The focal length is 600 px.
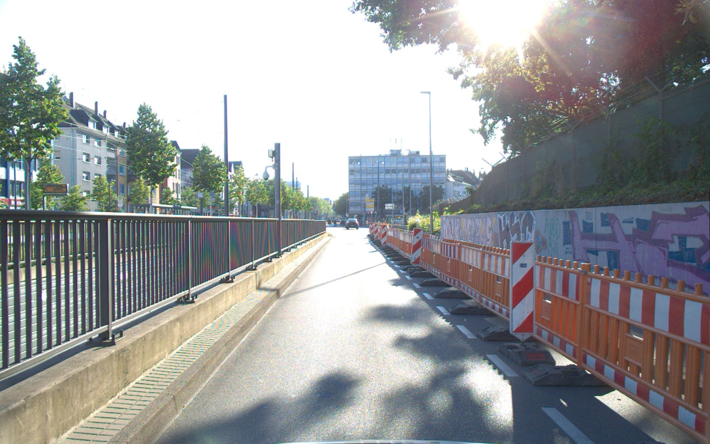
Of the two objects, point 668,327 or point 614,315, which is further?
point 614,315

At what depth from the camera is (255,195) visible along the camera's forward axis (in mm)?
56479

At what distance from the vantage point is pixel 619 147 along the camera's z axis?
1478cm

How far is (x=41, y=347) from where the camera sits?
3.76m

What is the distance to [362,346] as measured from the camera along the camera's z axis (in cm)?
720

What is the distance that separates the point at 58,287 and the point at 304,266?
14203 mm

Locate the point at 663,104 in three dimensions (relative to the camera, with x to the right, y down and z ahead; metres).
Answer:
(6.46, -2.31, 12.73)

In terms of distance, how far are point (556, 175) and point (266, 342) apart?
560 inches

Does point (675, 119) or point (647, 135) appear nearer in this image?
point (675, 119)

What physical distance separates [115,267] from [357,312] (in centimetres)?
544

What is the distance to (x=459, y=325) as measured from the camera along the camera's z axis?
344 inches

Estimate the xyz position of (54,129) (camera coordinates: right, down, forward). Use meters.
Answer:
(-8.25, -2.28, 16.06)

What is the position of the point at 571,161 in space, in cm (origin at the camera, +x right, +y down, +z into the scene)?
(634, -163, 1799)

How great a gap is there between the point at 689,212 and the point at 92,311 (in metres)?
8.10

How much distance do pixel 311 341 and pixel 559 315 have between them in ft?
9.76

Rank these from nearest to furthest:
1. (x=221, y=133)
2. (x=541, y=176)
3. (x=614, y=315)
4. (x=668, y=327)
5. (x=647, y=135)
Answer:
(x=668, y=327) < (x=614, y=315) < (x=647, y=135) < (x=541, y=176) < (x=221, y=133)

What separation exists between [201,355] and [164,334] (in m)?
0.47

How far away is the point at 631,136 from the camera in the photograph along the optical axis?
45.3ft

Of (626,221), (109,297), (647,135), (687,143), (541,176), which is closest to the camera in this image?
(109,297)

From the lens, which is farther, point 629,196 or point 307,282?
point 307,282

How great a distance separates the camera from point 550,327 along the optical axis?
6.91 meters

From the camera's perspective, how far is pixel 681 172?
39.3 ft

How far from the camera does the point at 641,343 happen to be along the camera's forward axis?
15.8ft
